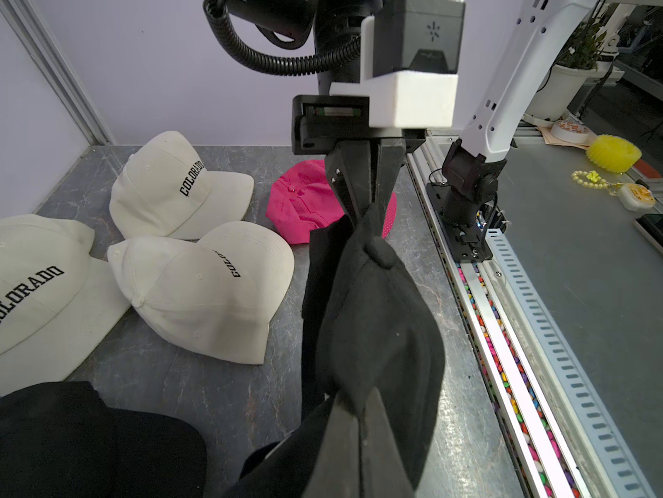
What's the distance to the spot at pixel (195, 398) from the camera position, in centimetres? 34.4 cm.
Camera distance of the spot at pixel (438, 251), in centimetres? 49.2 cm.
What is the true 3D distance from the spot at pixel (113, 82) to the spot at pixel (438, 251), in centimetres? 73.2 cm.
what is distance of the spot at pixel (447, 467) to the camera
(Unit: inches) 11.9 in.
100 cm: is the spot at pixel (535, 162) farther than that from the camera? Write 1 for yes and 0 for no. 0
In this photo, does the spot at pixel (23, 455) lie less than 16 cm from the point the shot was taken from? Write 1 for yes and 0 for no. 0
